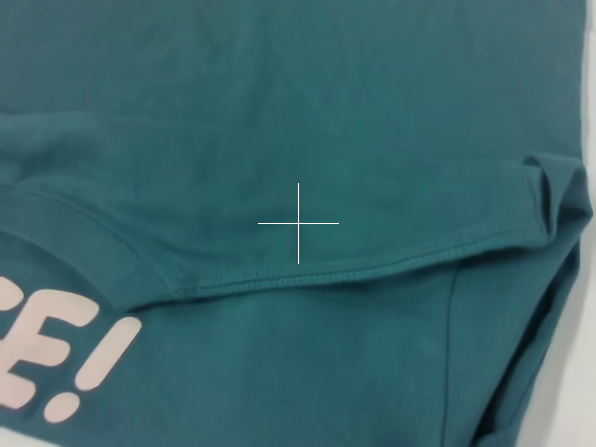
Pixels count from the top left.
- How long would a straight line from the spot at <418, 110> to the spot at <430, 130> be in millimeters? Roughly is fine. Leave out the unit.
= 14
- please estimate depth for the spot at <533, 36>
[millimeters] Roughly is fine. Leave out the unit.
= 323
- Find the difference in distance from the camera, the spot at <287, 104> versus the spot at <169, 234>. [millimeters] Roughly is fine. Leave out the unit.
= 45
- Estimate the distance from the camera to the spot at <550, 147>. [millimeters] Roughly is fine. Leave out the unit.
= 285
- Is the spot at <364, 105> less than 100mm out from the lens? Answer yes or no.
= no
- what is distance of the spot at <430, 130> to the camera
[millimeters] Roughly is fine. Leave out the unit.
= 296
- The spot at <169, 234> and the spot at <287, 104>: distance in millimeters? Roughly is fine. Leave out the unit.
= 100
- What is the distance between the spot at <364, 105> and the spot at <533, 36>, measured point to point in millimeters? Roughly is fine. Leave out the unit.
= 107
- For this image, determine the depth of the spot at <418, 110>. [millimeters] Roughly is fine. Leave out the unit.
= 303
